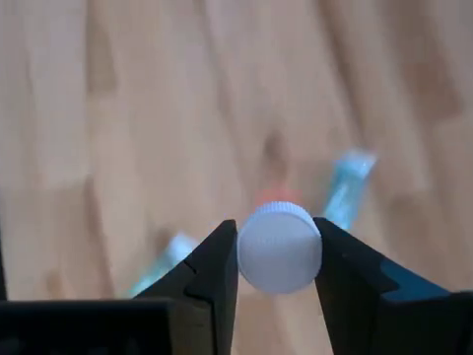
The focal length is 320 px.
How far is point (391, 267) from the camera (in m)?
0.070
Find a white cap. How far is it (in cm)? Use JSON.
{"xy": [280, 243], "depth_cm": 9.1}
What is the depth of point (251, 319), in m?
0.241
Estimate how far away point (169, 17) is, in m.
0.280
